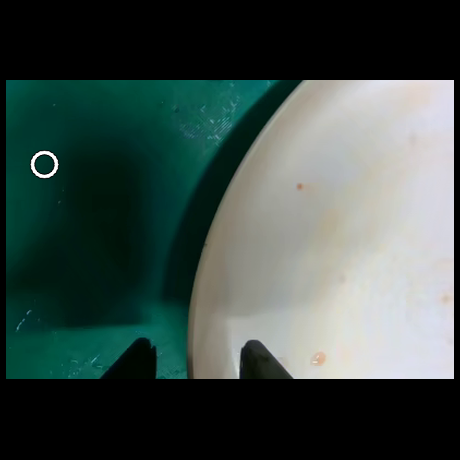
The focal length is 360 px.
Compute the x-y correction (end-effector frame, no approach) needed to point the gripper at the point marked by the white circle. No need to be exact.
left by 4 cm, up by 5 cm
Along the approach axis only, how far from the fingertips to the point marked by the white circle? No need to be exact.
approx. 2 cm
